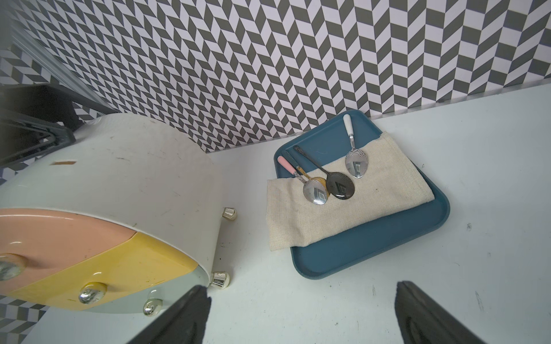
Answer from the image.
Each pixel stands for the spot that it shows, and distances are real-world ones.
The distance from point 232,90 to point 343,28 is twenty-seven centimetres.
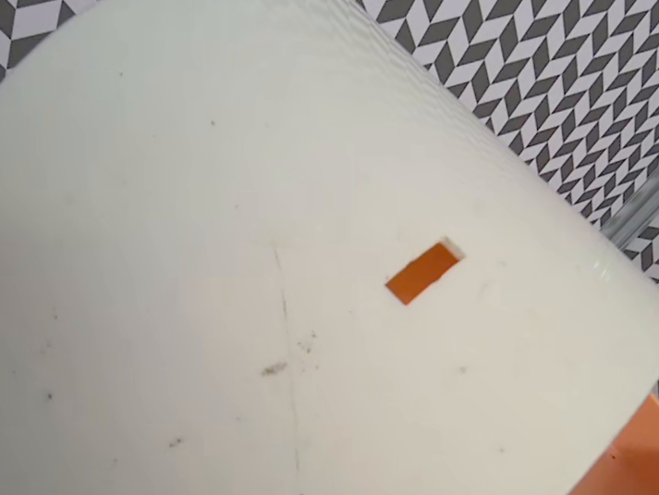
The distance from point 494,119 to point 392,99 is fifty-three centimetres.
